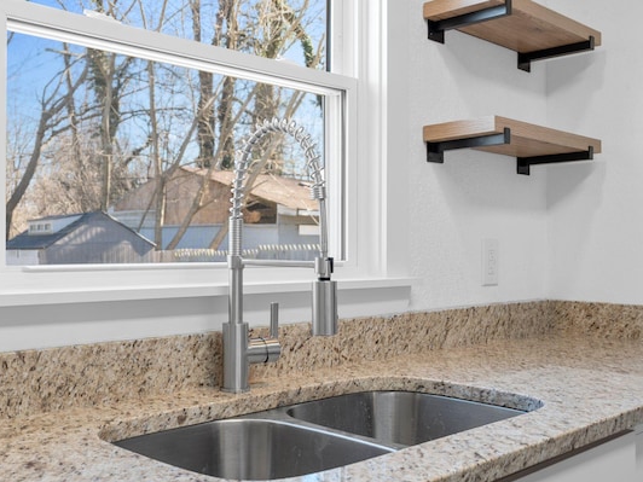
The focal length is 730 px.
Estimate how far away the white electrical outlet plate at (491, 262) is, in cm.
213.3
